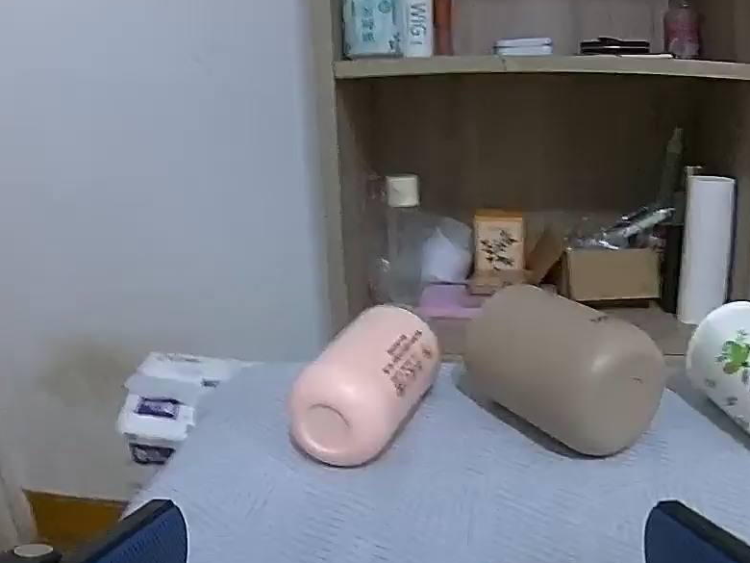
**Question:** Does the tan bottle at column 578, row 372 come in narrower than 10 cm? Return a boolean.
**Answer:** true

**Question:** left or right: which way should the tan bottle move to be centred horizontally in the shot?
**Answer:** left

